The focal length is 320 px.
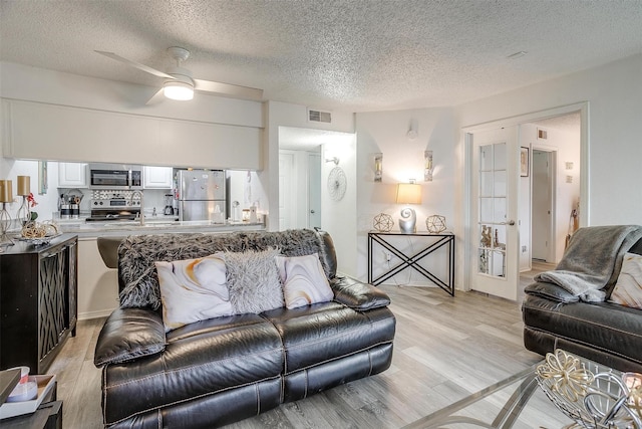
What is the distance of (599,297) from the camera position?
7.55 feet

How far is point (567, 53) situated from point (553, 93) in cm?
68

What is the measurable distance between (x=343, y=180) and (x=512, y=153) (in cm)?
235

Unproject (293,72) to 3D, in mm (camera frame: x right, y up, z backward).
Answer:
(-284, 1457, -3277)

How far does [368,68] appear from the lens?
3.17 meters

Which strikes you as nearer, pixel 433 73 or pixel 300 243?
pixel 300 243

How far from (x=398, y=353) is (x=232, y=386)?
1451 millimetres

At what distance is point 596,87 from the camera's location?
3105 mm

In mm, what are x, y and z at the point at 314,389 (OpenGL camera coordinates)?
(-39, -1050, -1914)

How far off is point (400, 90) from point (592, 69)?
1843 mm

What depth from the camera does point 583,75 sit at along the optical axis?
319cm

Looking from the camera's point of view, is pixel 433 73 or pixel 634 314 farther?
pixel 433 73

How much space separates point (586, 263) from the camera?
260cm

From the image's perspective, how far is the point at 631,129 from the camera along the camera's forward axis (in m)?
2.89

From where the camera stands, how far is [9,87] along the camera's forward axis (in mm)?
3043

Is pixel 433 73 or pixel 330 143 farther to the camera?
pixel 330 143

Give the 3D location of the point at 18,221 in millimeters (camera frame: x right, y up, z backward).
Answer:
(-2882, -67, -3031)

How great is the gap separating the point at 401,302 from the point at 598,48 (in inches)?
121

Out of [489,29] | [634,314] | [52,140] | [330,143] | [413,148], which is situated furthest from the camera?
[330,143]

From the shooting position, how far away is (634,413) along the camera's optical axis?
3.18ft

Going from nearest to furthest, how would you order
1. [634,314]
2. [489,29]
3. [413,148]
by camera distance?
1. [634,314]
2. [489,29]
3. [413,148]

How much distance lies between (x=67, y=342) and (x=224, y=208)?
107 inches

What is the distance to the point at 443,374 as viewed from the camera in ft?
7.44
